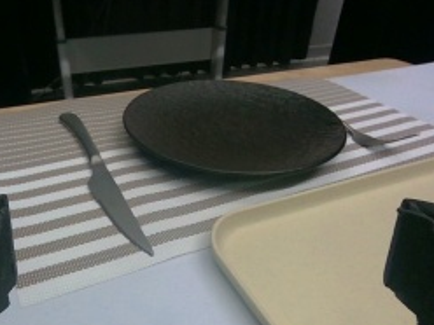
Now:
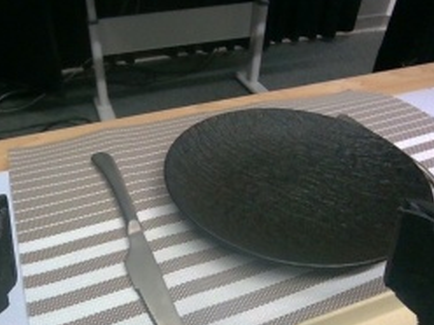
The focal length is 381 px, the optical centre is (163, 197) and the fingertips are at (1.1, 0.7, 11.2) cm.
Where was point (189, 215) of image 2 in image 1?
[146, 145]
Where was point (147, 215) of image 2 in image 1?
[109, 154]
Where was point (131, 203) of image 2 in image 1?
[94, 146]
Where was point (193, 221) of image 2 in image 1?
[149, 150]
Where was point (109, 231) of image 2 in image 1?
[74, 165]
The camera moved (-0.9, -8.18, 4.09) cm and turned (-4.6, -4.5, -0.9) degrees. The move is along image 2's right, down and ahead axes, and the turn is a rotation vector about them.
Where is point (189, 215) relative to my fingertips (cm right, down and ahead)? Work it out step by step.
In image 1: (146, 145)
Lens distortion: small
Corrected for the turn = (146, 145) rotated by (4.6, 4.5, 0.9) degrees = (177, 113)
Shift in y = 113 − 215 = -102 px
Pixels from centre = 113 − 197 = -84 px
Depth = (focal length × move down − pixels from centre × move ahead) / shift = (381 × (-8.18) − (-84) × 4.09) / (-102) = (-3116.58 − (-343.56)) / (-102) = -2773.02 / (-102) = 27.2 cm
Right of the camera = (x − centre x) × depth / focal length = (189 − 163) × 27.2 / 381 = 1.9 cm
Down from the camera = (y − centre y) × depth / focal length = (215 − 197) × 27.2 / 381 = 1.3 cm
From the fingertips = (right, down, depth) − fingertips = (1.9, 1.3, 27.2) − (1.1, 0.7, 11.2) = (0.8, 0.6, 16.0) cm
If I closed now, would that point be between the fingertips? no
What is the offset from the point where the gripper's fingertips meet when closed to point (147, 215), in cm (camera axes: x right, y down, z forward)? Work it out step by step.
In image 1: (109, 154)
Lens distortion: small
Corrected for the turn = (109, 154) rotated by (4.6, 4.5, 0.9) degrees = (140, 123)
Shift in y = 123 − 215 = -92 px
Pixels from centre = 123 − 197 = -74 px
Depth = (focal length × move down − pixels from centre × move ahead) / shift = (381 × (-8.18) − (-74) × 4.09) / (-92) = (-3116.58 − (-302.66)) / (-92) = -2813.92 / (-92) = 30.6 cm
Right of the camera = (x − centre x) × depth / focal length = (147 − 163) × 30.6 / 381 = -1.3 cm
Down from the camera = (y − centre y) × depth / focal length = (215 − 197) × 30.6 / 381 = 1.4 cm
From the fingertips = (right, down, depth) − fingertips = (-1.3, 1.4, 30.6) − (1.1, 0.7, 11.2) = (-2.4, 0.7, 19.4) cm
If I closed now, would that point be between the fingertips? no
